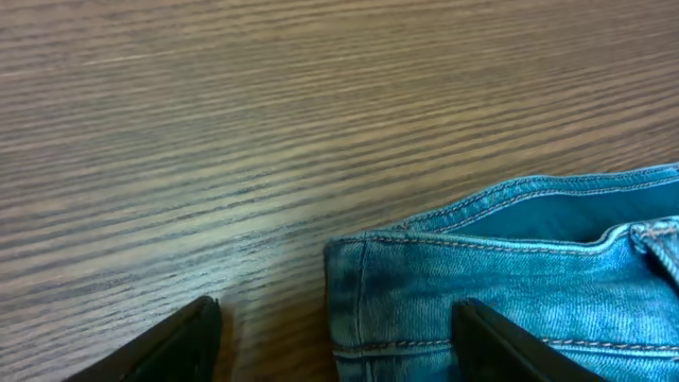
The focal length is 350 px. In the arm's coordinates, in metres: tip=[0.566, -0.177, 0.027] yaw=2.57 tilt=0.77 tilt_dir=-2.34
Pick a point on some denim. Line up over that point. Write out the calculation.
Denim: pixel (555, 247)
Spot straight below the gripper: (330, 315)
Offset right in the picture ≈ 0.060 m
Offset up in the picture ≈ 0.019 m
Picture right, in the arm's axes = (cos(yaw), sin(yaw)) = (cos(2.57), sin(2.57)) = (-0.841, 0.541)
Picture up, in the arm's axes = (-sin(yaw), cos(yaw)) = (-0.541, -0.841)
Move = offset right × picture right + offset up × picture up = 0.060 × (-0.841, 0.541) + 0.019 × (-0.541, -0.841) = (-0.061, 0.016) m
Goal = tip + move = (0.566, -0.177) + (-0.061, 0.016) = (0.505, -0.161) m
Length of the move = √((-0.061)² + 0.016²) = 0.063 m
Lined up before moving (within 0.02 m)? 0.063 ≥ 0.02, so no
